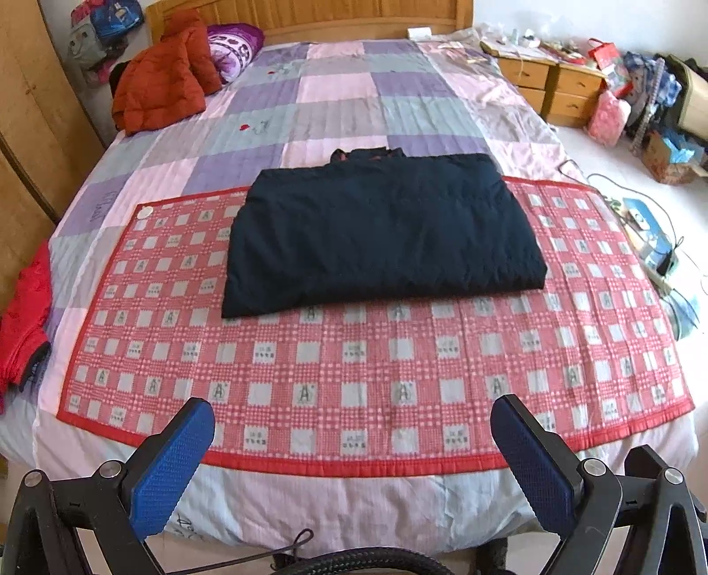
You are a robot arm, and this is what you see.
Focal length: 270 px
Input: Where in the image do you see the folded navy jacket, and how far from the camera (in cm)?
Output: [380, 229], 55 cm
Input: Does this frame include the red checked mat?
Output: Yes.
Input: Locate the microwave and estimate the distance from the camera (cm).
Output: No microwave in this image.
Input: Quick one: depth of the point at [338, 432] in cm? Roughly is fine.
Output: 41
